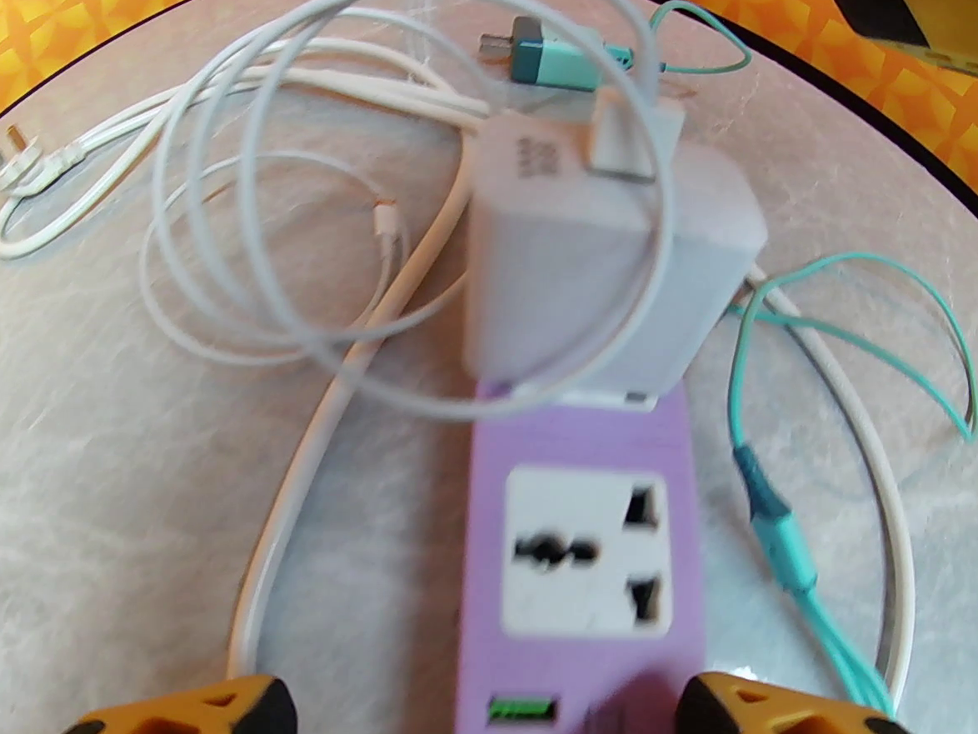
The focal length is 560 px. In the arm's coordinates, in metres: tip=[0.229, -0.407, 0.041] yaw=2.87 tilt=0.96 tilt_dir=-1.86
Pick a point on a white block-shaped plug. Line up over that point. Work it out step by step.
White block-shaped plug: at (603, 268)
Going straight down, the gripper lands at: (438, 683)
Error right in the picture ≈ 0.026 m
Error up in the picture ≈ 0.059 m
Picture right, in the arm's axes = (cos(yaw), sin(yaw)) = (cos(2.87), sin(2.87)) = (-0.963, 0.268)
Picture up, in the arm's axes = (-sin(yaw), cos(yaw)) = (-0.268, -0.963)
Move = error right × picture right + error up × picture up = 0.026 × (-0.963, 0.268) + 0.059 × (-0.268, -0.963) = (-0.041, -0.050) m
Goal = tip + move = (0.229, -0.407) + (-0.041, -0.050) = (0.188, -0.457) m
Length of the move = √((-0.041)² + (-0.050)²) = 0.065 m
Already lined up (within 0.02 m)? 0.065 ≥ 0.02, so no
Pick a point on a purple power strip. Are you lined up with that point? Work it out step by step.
Purple power strip: at (574, 443)
Going straight down, the gripper lands at: (438, 683)
Error right in the picture ≈ 0.028 m
Error up in the picture ≈ 0.046 m
Picture right, in the arm's axes = (cos(yaw), sin(yaw)) = (cos(2.87), sin(2.87)) = (-0.963, 0.268)
Picture up, in the arm's axes = (-sin(yaw), cos(yaw)) = (-0.268, -0.963)
Move = error right × picture right + error up × picture up = 0.028 × (-0.963, 0.268) + 0.046 × (-0.268, -0.963) = (-0.039, -0.037) m
Goal = tip + move = (0.229, -0.407) + (-0.039, -0.037) = (0.190, -0.444) m
Length of the move = √((-0.039)² + (-0.037)²) = 0.054 m
Lined up (within 0.02 m)? 0.054 ≥ 0.02, so no
